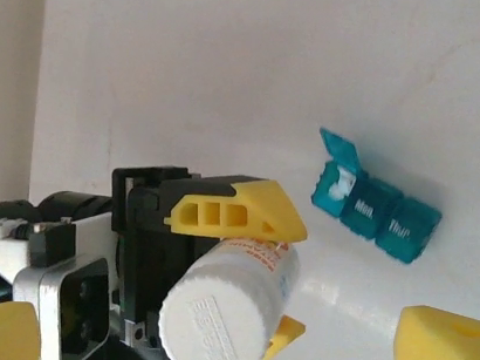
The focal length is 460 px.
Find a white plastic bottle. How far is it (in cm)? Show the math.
Position in the image: (221, 312)
Endpoints: (180, 282), (276, 327)
Size in the image = sqrt((276 - 180)^2 + (327 - 282)^2) = 106 px
True size ≈ 3.9 cm
Distance = focal length * true size / size in the image = 460 * 3.9 / 106 = 16.9 cm
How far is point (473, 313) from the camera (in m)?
0.301
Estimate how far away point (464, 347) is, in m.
0.072
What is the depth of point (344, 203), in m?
0.337
